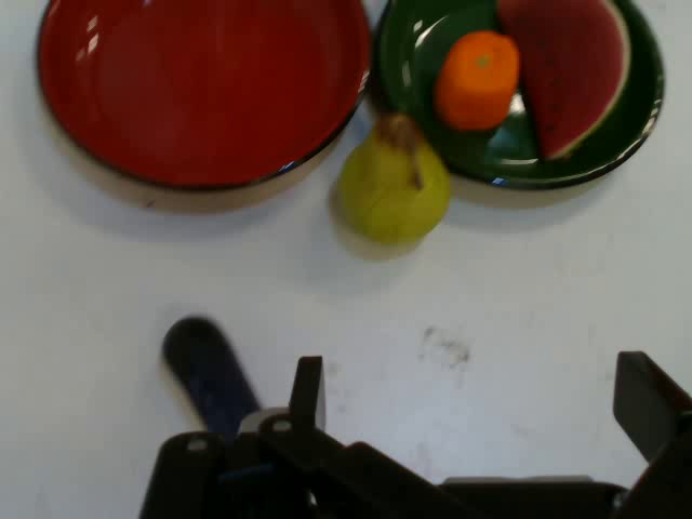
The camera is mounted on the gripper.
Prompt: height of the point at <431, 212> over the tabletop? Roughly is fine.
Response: 5 centimeters

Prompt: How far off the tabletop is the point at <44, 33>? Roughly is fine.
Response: 4 centimeters

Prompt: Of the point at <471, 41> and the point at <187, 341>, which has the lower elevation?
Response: The point at <187, 341>

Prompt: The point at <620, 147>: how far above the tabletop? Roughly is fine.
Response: 3 centimeters

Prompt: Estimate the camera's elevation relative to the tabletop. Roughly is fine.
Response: 44 centimeters

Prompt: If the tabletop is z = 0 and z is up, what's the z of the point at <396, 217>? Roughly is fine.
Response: 5 centimeters

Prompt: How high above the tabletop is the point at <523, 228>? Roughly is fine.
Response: 0 centimeters

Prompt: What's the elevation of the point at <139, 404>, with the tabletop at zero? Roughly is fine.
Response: 0 centimeters

